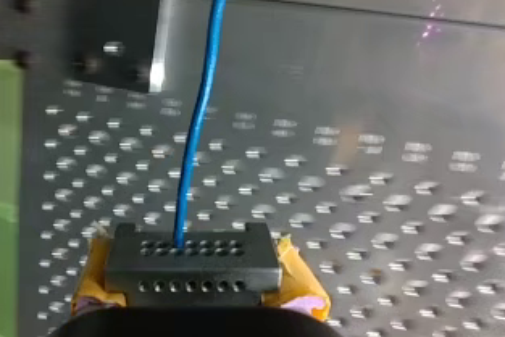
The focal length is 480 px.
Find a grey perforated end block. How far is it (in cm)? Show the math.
Position in the image: (215, 273)
Opposite edges: (107, 265), (278, 265)
Apparent size = 278 - 107 = 171 px
True size ≈ 3.9 cm
Depth = focal length * true size / apparent size = 480 * 3.9 / 171 = 10.9 cm
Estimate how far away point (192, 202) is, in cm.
26.5
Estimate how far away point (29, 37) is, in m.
0.270
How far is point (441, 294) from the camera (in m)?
0.234
